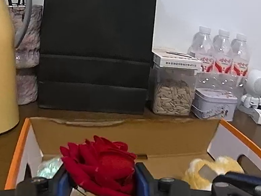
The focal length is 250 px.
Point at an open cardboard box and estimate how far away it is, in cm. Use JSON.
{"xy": [123, 126], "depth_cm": 38.5}
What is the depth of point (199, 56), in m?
0.618
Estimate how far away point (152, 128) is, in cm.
39.4
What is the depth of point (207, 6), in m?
0.615
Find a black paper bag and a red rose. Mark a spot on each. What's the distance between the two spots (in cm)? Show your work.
Black paper bag: at (98, 42), depth ≈ 54.2 cm
Red rose: at (103, 166), depth ≈ 12.7 cm
Gap across the image ≈ 18.0 cm
Depth gap = 54.2 − 12.7 = 41.5 cm
Straight-line distance = √(gap across the image² + depth gap²) = √(18.0² + 41.5²) = 45.2 cm
